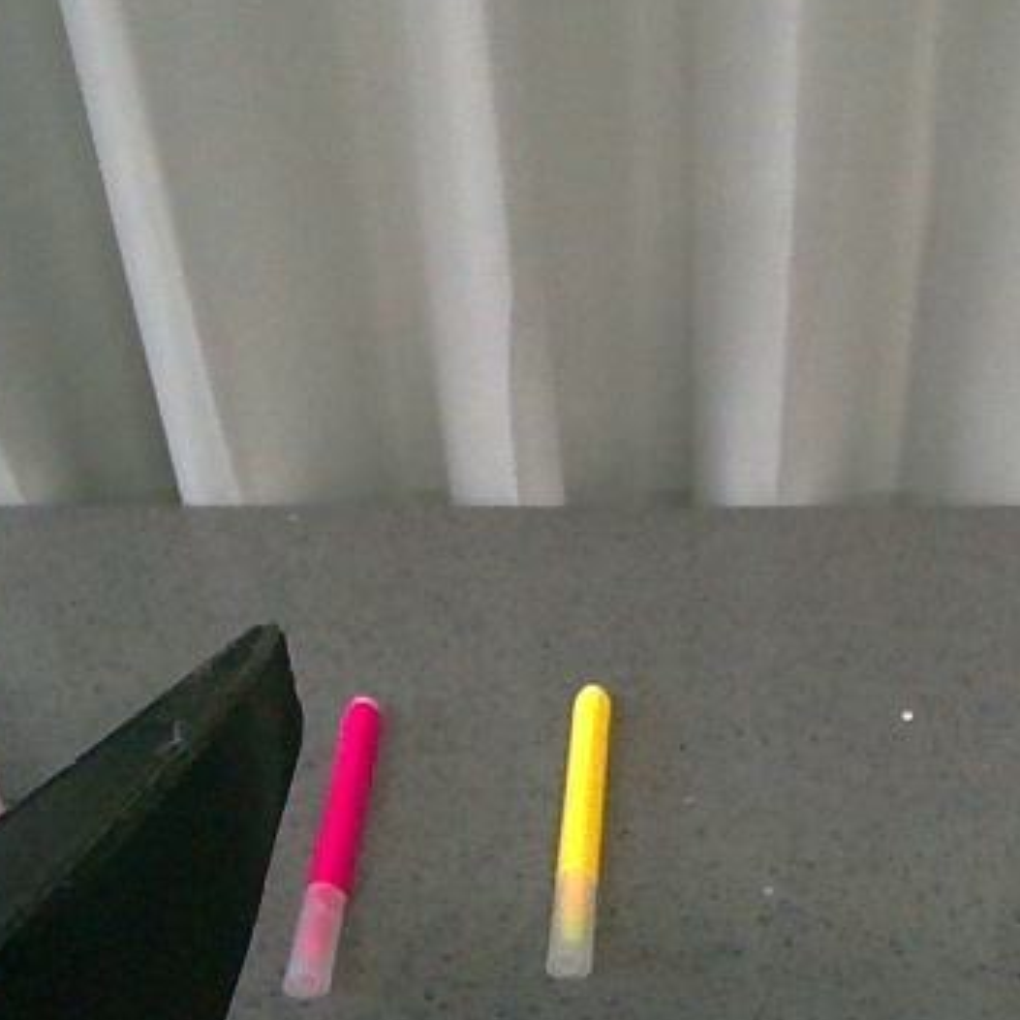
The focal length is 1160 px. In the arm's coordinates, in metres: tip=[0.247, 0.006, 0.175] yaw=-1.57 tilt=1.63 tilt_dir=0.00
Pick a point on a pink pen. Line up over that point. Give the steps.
Pink pen: pixel (344, 820)
Spot straight below the gripper: below the picture
Offset right in the picture ≈ -0.135 m
Offset up in the picture ≈ 0.240 m
Picture right, in the arm's axes = (cos(yaw), sin(yaw)) = (cos(-1.57), sin(-1.57)) = (0.001, -1.000)
Picture up, in the arm's axes = (-sin(yaw), cos(yaw)) = (1.000, 0.001)
Move = offset right · picture right + offset up · picture up = -0.135 · (0.001, -1.000) + 0.240 · (1.000, 0.001) = (0.240, 0.135) m
New position = tip + move = (0.247, 0.006) + (0.240, 0.135) = (0.487, 0.141) m
Length of the move = √(0.240² + 0.135²) = 0.275 m
Lined up before moving (within 0.02 m)? 0.275 ≥ 0.02, so no
